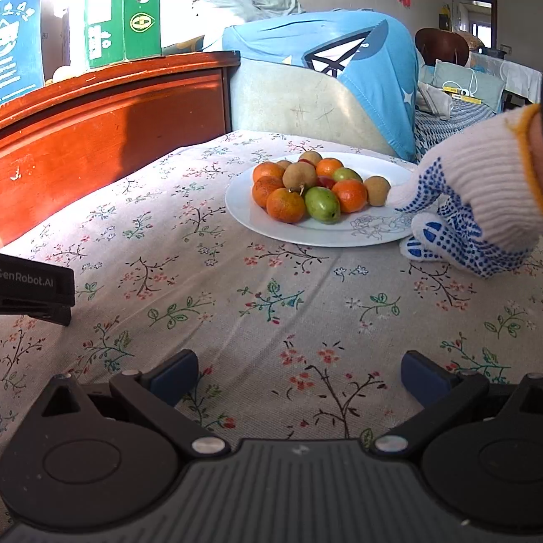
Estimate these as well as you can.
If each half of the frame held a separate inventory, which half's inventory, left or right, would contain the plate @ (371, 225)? right
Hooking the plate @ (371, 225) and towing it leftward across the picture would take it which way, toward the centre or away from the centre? toward the centre
